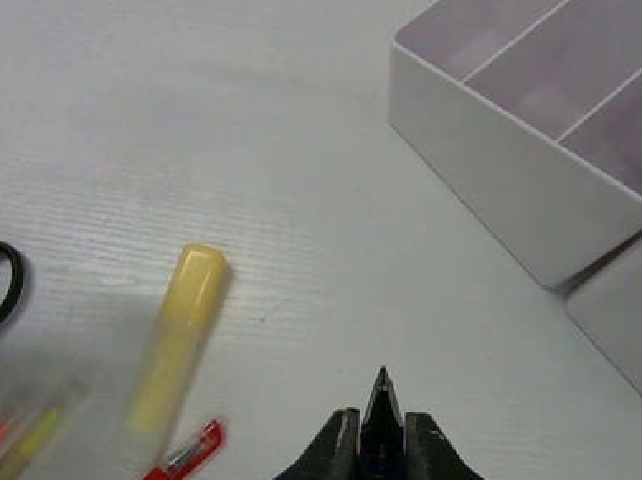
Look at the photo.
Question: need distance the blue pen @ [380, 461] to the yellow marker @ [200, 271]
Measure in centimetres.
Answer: It comes to 23.5 cm.

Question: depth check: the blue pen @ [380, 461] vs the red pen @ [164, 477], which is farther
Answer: That's the red pen.

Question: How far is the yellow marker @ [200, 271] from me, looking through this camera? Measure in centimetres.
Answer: That's 33.3 cm.

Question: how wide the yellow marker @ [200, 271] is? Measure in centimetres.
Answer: 2.5 cm, roughly.

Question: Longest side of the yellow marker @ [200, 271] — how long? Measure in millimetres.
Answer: Probably 118 mm.

